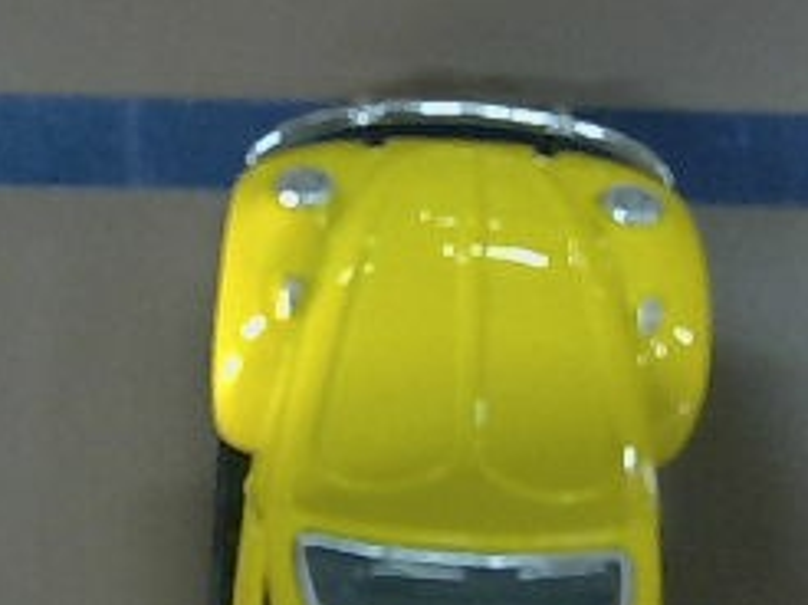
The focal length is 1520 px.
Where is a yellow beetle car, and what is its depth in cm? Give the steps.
Location: (464, 290)
Edge pixels: (233, 529), (657, 545)
Span in pixels = sqrt((657 - 233)^2 + (545 - 529)^2) = 424 px
Real span ≈ 3.8 cm
Distance from the camera = focal length * real span / span in pixels = 1520 * 3.8 / 424 = 13.6 cm
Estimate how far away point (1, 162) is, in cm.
16.9
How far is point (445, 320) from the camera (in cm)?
13.6
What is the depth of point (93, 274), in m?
0.170
